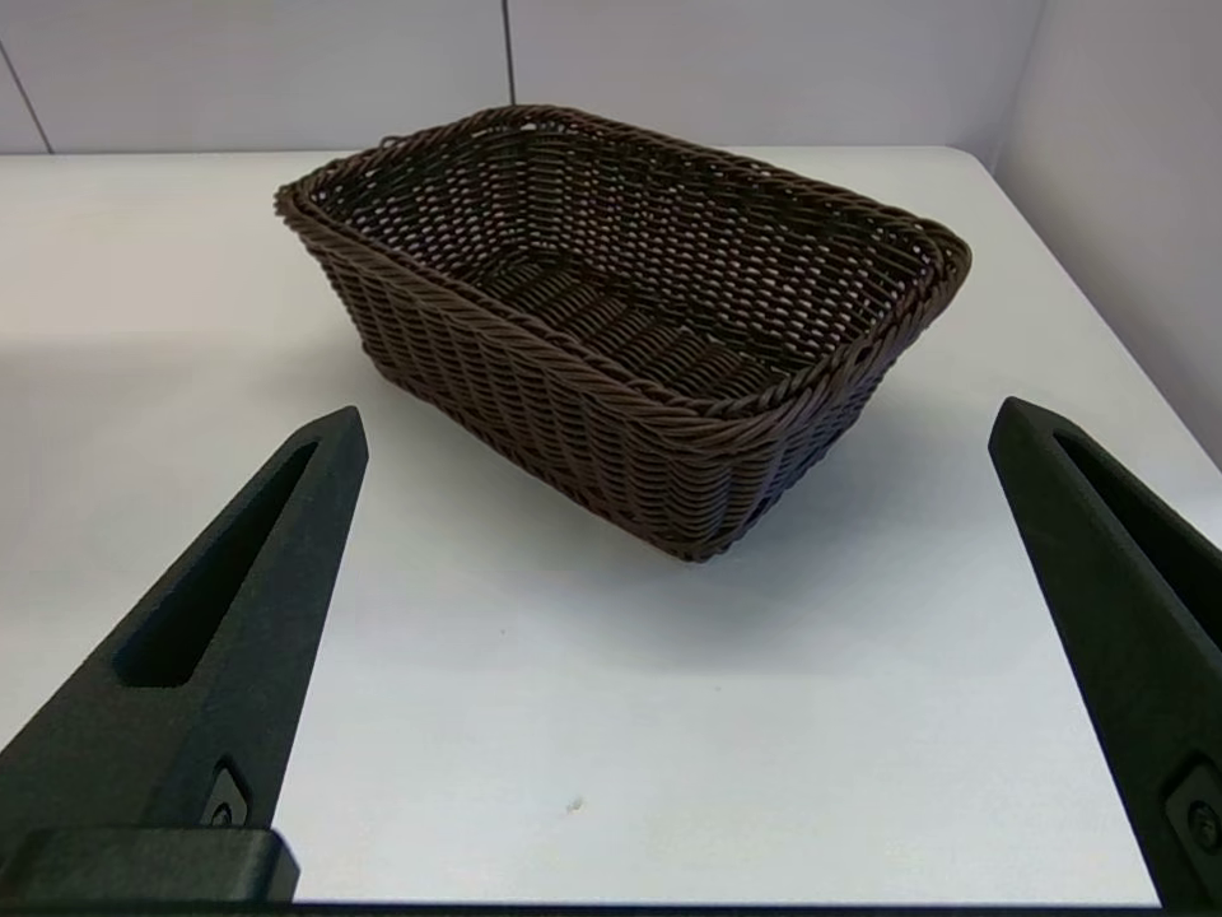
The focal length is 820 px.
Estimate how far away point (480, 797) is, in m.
0.31
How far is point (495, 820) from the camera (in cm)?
30.5
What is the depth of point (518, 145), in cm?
54.6
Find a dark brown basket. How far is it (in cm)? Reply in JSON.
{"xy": [647, 303], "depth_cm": 54.5}
